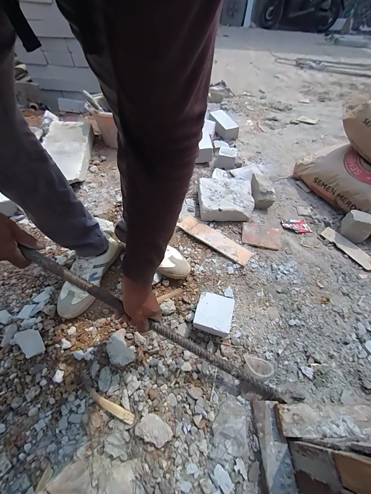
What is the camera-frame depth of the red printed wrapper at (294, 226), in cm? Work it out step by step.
Edges: (282, 226), (309, 226)
Actual size parallel to the image plane ≈ 11.2 cm
Size in the image = 309 − 282 = 27 px
Focal length ≈ 210 px
Distance from the camera = focal length × actual size ÷ size in the image = 210 × 11.2 ÷ 27 = 87.1 cm
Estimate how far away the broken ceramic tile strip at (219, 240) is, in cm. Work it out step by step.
Edges: (182, 220), (248, 260)
Actual size parallel to the image plane ≈ 30.1 cm
Size in the image = √((248 − 182)² + (260 − 220)²) = 77 px
Distance from the camera = focal length × actual size ÷ size in the image = 210 × 30.1 ÷ 77 = 82.1 cm
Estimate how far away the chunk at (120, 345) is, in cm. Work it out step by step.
Edges: (112, 334), (129, 364)
Actual size parallel to the image plane ≈ 9.3 cm
Size in the image = √((129 − 112)² + (364 − 334)²) = 34 px
Distance from the camera = focal length × actual size ÷ size in the image = 210 × 9.3 ÷ 34 = 57.4 cm
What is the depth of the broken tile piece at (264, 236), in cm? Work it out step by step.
Edges: (242, 232), (280, 239)
Actual size parallel to the image plane ≈ 15.6 cm
Size in the image = √((280 − 242)² + (239 − 232)²) = 39 px
Distance from the camera = focal length × actual size ÷ size in the image = 210 × 15.6 ÷ 39 = 84.0 cm
